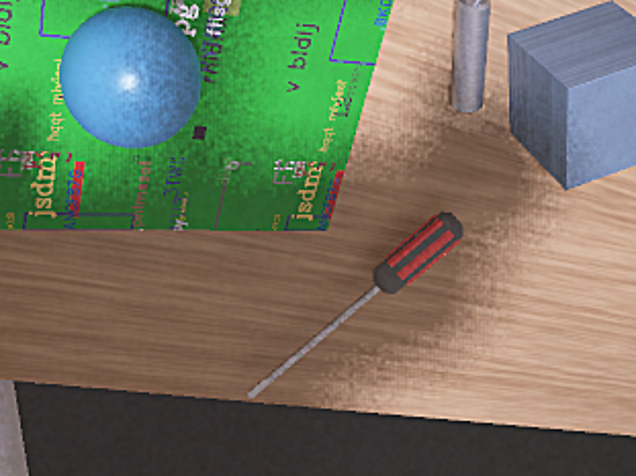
Prompt: Is it more than 70 centimetres from the camera to the cube @ (592,92)?
Response: nope

Prompt: Which one is more distant from the lens: the ball @ (129,76) or the screwdriver @ (389,276)?
Response: the screwdriver

Prompt: Estimate the distance that separates the ball @ (129,76) and the screwdriver @ (389,276).
Response: 17 centimetres

